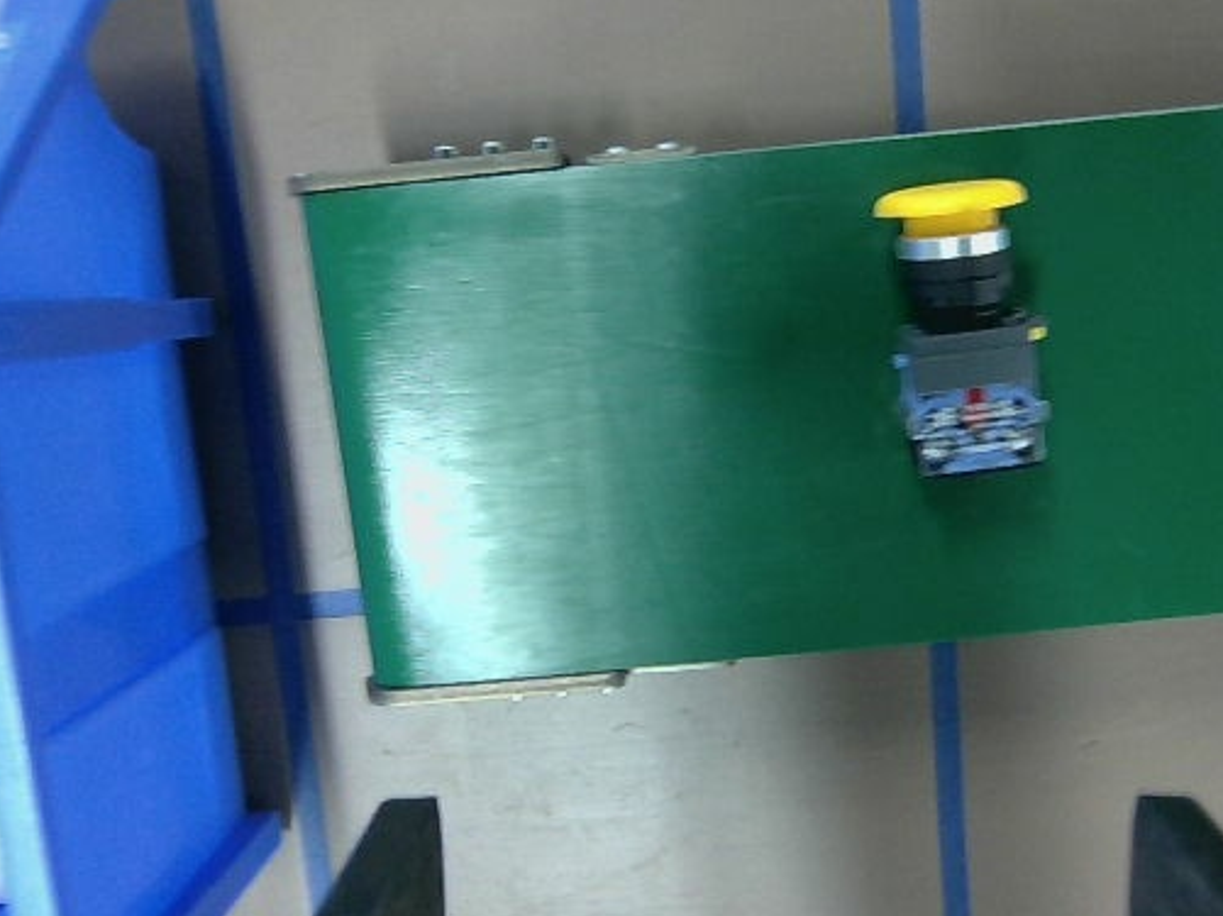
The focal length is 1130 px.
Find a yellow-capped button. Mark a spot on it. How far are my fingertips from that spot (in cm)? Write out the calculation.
Where the fingertips would meet: pixel (797, 818), depth ≈ 16.0 cm
Yellow-capped button: pixel (960, 206), depth ≈ 31.6 cm
Forward = object depth − fingertip depth = 31.6 − 16.0 = 15.6 cm
Right of the fingertips ≈ 5.8 cm
Down from the fingertips ≈ -11.5 cm
Total distance = √(forward² + right² + down²) = √(15.6² + 5.8² + (-11.5)²) = 20.2 cm
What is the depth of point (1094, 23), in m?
0.39
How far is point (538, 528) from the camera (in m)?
0.34
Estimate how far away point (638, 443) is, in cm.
33.9
